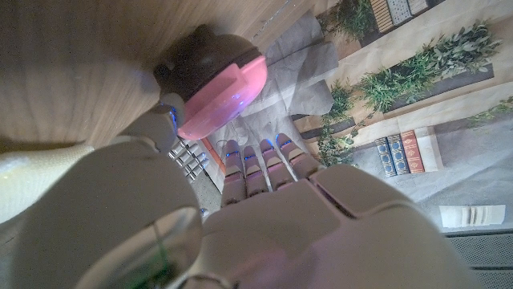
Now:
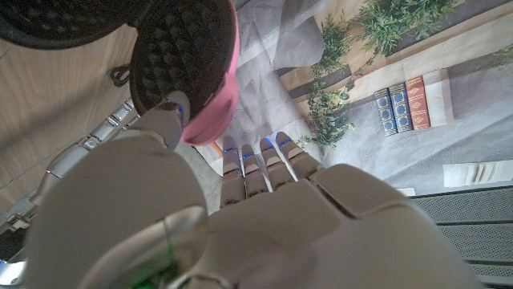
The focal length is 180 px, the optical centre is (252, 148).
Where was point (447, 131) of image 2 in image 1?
[439, 176]
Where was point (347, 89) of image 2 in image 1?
[352, 136]
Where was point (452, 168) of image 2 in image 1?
[447, 209]
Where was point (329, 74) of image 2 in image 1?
[337, 123]
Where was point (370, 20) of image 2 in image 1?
[369, 86]
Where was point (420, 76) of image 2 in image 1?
[412, 130]
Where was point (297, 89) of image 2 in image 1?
[308, 132]
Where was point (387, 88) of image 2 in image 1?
[386, 137]
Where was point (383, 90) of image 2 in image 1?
[382, 138]
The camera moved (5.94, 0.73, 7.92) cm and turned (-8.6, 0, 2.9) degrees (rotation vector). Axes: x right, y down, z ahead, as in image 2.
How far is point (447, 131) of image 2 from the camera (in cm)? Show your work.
Match in image 1: (439, 176)
Lens distortion: small
With the camera's turn undone = (439, 176) rotated by (8.6, 0, -2.9) degrees = (438, 139)
Shift in x = 438 - 447 = -9 px, too small to triangulate
Estimated depth ≈ 46.4 cm
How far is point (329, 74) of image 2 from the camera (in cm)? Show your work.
Match in image 1: (337, 123)
Lens distortion: small, but non-square pixels can throw off triangulation
Estimated depth ≈ 47.4 cm
